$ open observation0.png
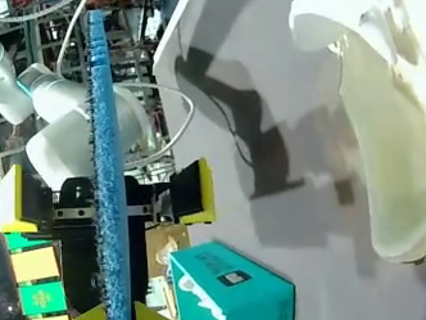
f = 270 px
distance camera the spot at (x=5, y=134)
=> It's about 2.073 metres away.
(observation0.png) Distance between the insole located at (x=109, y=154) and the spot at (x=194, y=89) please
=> About 0.647 metres.
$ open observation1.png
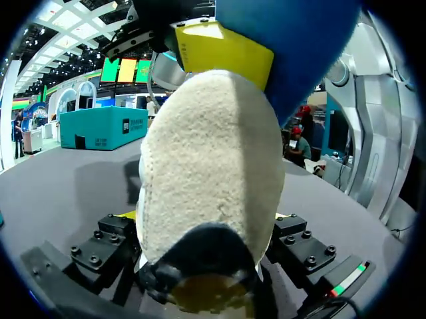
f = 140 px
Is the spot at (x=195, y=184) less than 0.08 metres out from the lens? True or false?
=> True
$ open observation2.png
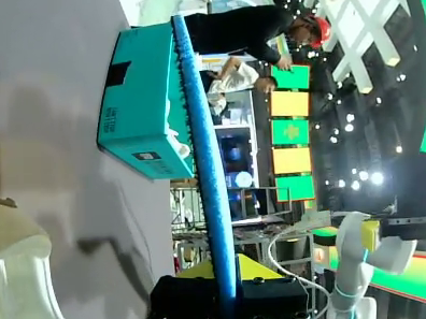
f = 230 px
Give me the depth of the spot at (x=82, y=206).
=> Roughly 0.328 metres from the viewpoint.
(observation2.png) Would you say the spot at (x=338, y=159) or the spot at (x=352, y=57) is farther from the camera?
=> Farther: the spot at (x=338, y=159)
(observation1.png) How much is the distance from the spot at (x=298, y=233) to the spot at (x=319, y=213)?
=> Looks like 0.156 metres.
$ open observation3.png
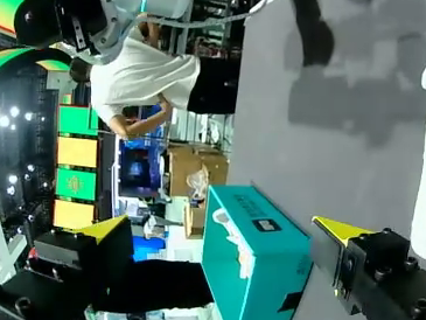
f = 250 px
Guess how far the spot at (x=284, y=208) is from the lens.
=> 0.583 metres.
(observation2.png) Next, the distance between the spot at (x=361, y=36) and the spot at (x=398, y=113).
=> They're about 2.056 metres apart.
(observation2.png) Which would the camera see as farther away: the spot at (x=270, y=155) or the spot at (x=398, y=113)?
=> The spot at (x=270, y=155) is farther.
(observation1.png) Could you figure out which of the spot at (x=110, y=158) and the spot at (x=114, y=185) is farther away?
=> It's the spot at (x=110, y=158).
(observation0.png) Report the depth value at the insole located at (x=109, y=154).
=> It's roughly 0.075 metres from the lens.
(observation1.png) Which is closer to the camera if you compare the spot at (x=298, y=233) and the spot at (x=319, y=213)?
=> It's the spot at (x=298, y=233).
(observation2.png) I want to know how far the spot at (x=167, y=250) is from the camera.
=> Somewhere near 0.814 metres.
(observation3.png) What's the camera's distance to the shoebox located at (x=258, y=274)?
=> 0.419 metres from the camera.
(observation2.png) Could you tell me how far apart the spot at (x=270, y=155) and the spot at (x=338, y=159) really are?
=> Straight line: 2.054 metres.
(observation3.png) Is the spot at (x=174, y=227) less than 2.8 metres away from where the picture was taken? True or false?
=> False
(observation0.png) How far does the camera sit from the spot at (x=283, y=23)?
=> It's 0.347 metres away.
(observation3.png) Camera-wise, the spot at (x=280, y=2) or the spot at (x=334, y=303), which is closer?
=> The closer one is the spot at (x=334, y=303).
